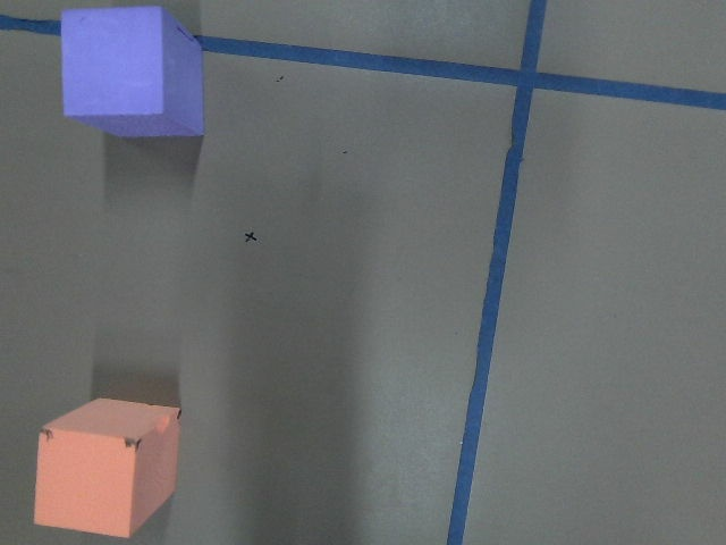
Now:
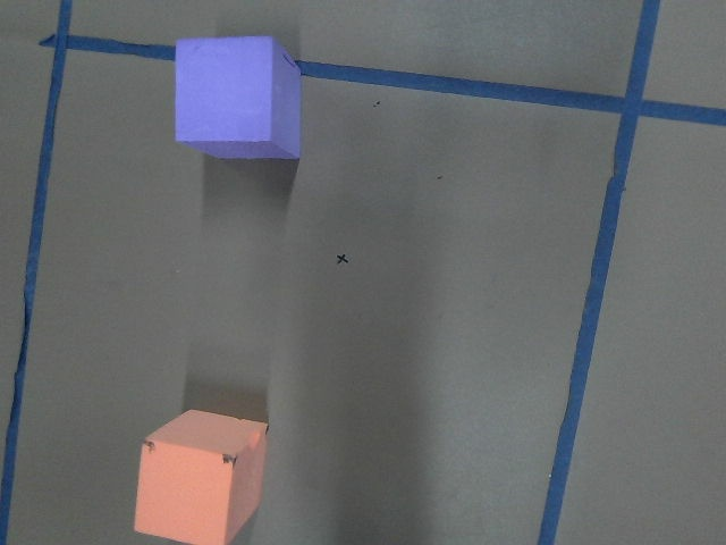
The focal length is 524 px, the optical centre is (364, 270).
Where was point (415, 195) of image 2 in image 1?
[321, 171]
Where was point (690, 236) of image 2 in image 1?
[584, 204]
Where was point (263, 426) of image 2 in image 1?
[175, 410]
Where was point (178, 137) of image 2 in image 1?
[67, 112]
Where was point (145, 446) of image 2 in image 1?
[43, 435]
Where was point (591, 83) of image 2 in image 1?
[488, 56]
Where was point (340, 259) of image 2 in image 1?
[249, 237]
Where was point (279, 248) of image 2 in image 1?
[186, 227]
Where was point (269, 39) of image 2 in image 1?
[158, 9]
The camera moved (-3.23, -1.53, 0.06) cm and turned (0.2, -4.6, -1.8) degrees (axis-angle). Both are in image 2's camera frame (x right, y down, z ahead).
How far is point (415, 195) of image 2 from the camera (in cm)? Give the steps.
Same point in image 1: (321, 171)
Lens distortion: small
With the camera's turn undone = (321, 171) rotated by (-0.2, 4.6, 1.8) degrees = (366, 173)
Shift in x = 366 - 415 = -49 px
Pixels from centre = 366 - 364 = 2 px
Depth = (focal length · move right - pixels from centre · move ahead) / shift = (524 · (-3.23) - 2 · 0.06) / (-49) = (-1692.52 - 0.12) / (-49) = -1692.64 / (-49) = 34.5 cm
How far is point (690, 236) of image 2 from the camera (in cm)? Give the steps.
Same point in image 1: (584, 204)
Lens distortion: small
With the camera's turn undone = (584, 204) rotated by (-0.2, 4.6, 1.8) degrees = (637, 211)
Shift in x = 637 - 690 = -53 px
Pixels from centre = 637 - 364 = 273 px
Depth = (focal length · move right - pixels from centre · move ahead) / shift = (524 · (-3.23) - 273 · 0.06) / (-53) = (-1692.52 - 16.38) / (-53) = -1708.9 / (-53) = 32.2 cm
